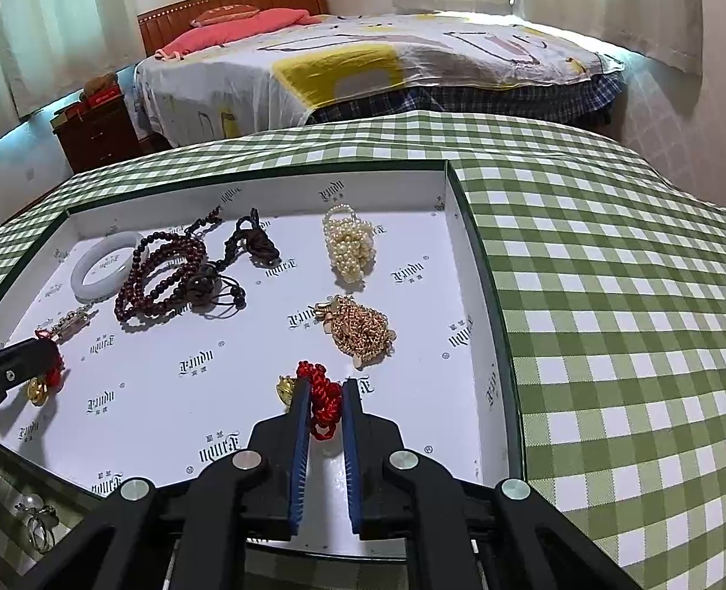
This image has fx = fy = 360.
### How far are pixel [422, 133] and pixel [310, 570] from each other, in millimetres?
around 402 millimetres

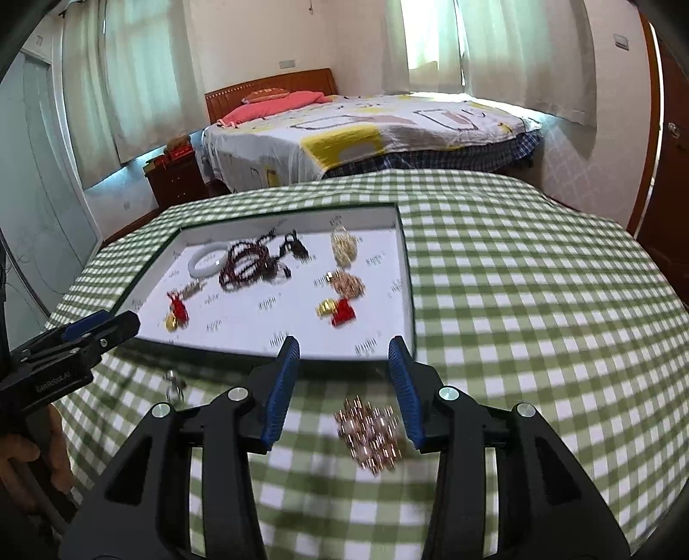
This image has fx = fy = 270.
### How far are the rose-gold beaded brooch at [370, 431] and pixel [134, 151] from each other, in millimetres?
around 2585 millimetres

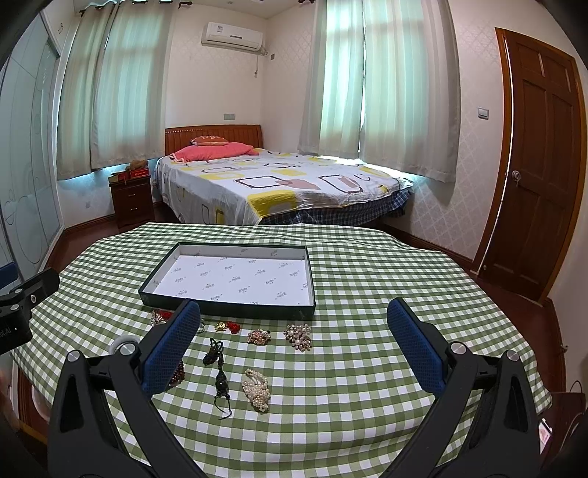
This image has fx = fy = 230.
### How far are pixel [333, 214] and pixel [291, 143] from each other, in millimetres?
around 1813 millimetres

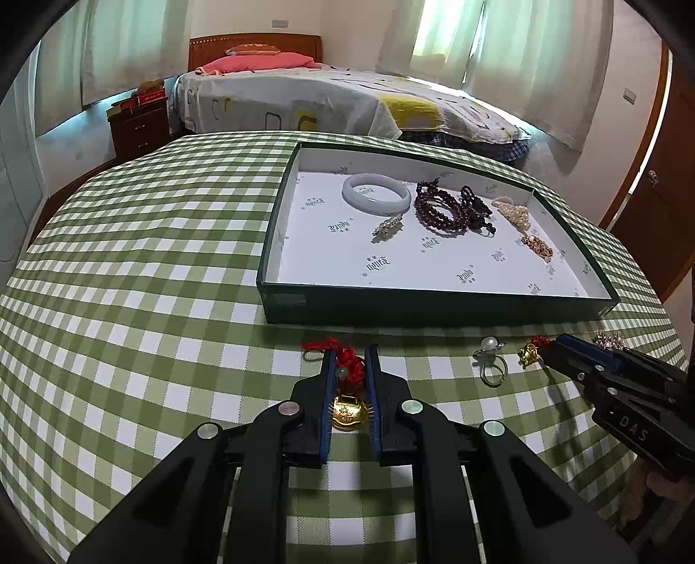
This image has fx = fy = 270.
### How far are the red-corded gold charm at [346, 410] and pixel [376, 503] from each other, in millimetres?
around 49 millimetres

